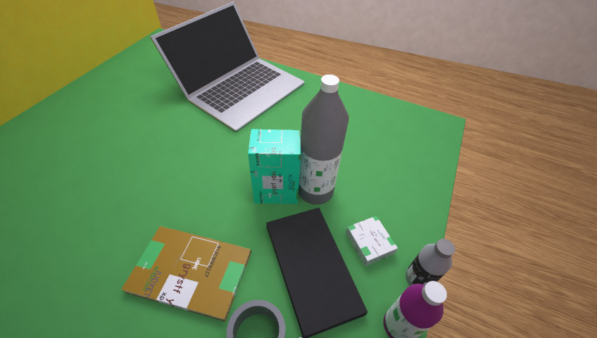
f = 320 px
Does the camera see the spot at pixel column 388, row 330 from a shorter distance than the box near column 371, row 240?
yep
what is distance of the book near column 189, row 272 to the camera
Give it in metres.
approximately 0.613 m
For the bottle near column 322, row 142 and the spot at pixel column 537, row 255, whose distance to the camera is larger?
the spot at pixel column 537, row 255
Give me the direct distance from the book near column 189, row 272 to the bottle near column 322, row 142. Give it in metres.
approximately 0.356 m
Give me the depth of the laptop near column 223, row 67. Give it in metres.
approximately 1.025 m
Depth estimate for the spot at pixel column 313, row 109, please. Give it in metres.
approximately 0.562 m
